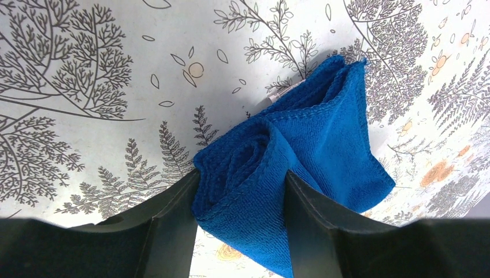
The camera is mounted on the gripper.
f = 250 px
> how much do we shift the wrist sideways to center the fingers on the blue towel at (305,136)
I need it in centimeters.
Right: 3.7 cm
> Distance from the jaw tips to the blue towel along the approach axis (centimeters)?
1.5 cm
